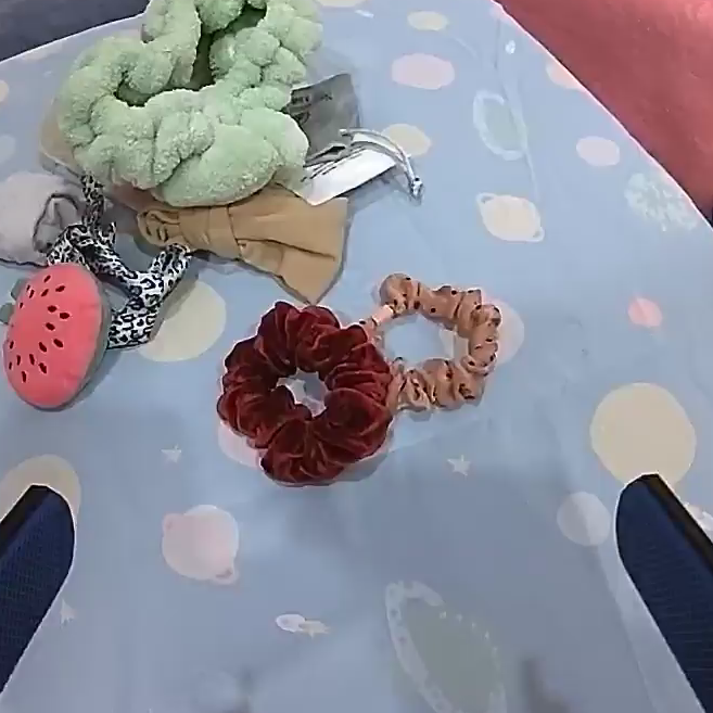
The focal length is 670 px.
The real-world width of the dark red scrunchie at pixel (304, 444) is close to 7 cm.
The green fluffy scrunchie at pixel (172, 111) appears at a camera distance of 30 cm.
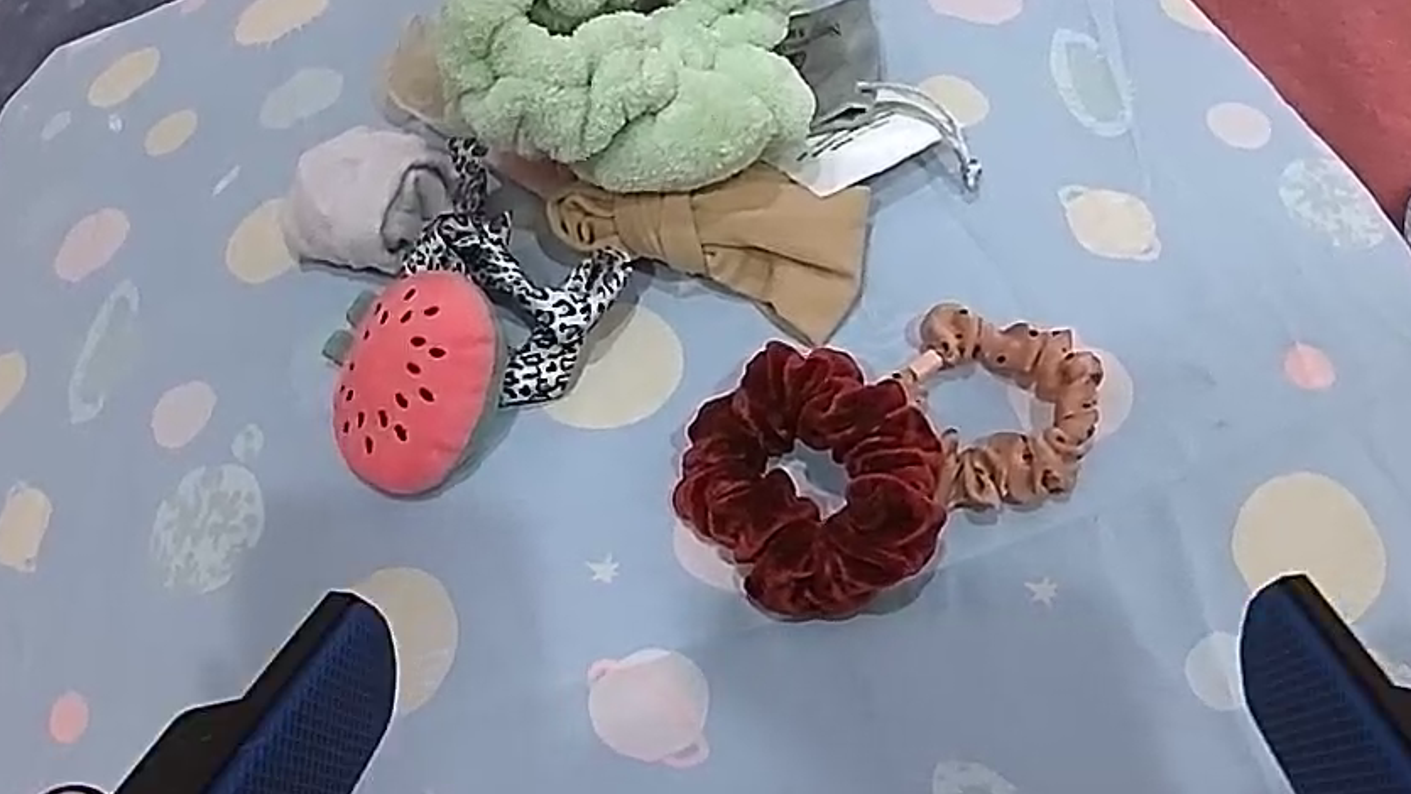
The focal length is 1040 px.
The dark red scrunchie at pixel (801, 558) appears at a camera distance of 28 cm.
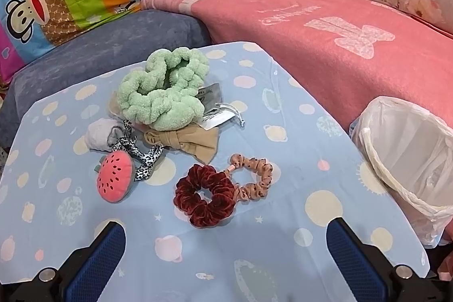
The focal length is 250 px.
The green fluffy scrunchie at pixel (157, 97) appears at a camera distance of 32 cm.
